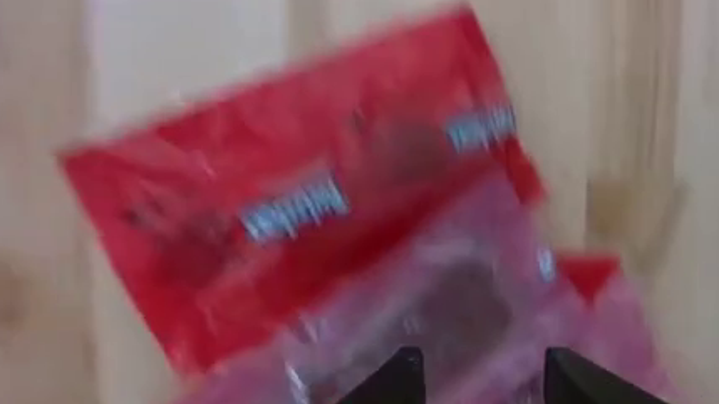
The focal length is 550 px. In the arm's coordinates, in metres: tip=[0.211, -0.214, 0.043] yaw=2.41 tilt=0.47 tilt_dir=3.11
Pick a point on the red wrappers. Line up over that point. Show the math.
Red wrappers: pixel (315, 235)
Where the gripper would land: (422, 339)
Error right in the picture ≈ -0.028 m
Error up in the picture ≈ 0.028 m
Picture right, in the arm's axes = (cos(yaw), sin(yaw)) = (cos(2.41), sin(2.41)) = (-0.744, 0.668)
Picture up, in the arm's axes = (-sin(yaw), cos(yaw)) = (-0.668, -0.744)
Move = error right × picture right + error up × picture up = -0.028 × (-0.744, 0.668) + 0.028 × (-0.668, -0.744) = (0.002, -0.040) m
Goal = tip + move = (0.211, -0.214) + (0.002, -0.040) = (0.213, -0.254) m
Length of the move = √(0.002² + (-0.040)²) = 0.040 m
Lined up already (within 0.02 m)? 0.040 ≥ 0.02, so no
